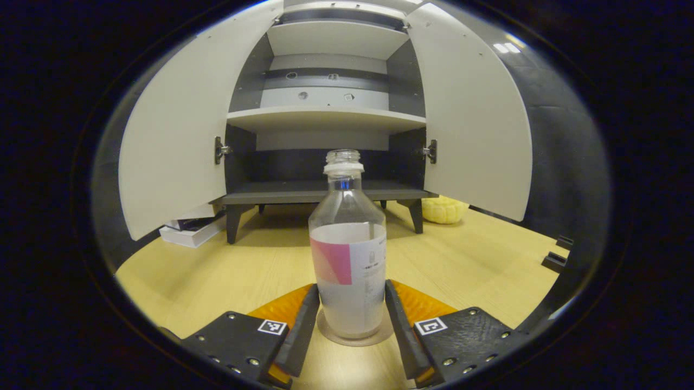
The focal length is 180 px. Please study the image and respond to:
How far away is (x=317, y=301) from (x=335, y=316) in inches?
0.81

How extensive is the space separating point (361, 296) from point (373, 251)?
0.04 m

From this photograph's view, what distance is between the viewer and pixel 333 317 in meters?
0.11

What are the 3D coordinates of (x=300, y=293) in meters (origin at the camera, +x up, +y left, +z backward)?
(-0.084, 0.037, -0.111)

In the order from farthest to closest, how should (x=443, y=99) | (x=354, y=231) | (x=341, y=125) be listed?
(x=341, y=125)
(x=443, y=99)
(x=354, y=231)

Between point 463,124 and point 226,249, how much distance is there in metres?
0.59

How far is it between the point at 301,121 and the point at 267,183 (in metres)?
0.23

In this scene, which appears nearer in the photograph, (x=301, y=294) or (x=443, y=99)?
(x=301, y=294)

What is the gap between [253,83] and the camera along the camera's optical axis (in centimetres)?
37.9

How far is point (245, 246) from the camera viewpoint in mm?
343

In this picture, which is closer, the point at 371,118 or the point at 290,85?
the point at 371,118

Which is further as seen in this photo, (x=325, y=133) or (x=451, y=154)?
(x=325, y=133)

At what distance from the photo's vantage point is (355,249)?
94 mm

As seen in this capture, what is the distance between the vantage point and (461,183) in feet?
0.90

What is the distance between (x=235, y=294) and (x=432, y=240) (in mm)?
443

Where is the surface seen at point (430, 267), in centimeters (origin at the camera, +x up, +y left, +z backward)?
(-15.2, -15.7, -28.1)

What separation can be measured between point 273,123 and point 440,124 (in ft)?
1.34

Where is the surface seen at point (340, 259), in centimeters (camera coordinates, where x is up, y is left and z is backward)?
(-4.1, 0.5, -9.5)

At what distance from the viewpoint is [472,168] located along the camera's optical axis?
247mm

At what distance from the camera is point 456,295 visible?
0.19 m

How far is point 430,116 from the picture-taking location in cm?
34.5

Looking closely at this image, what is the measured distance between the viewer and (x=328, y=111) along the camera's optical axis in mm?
310

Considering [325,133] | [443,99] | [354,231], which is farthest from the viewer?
[325,133]
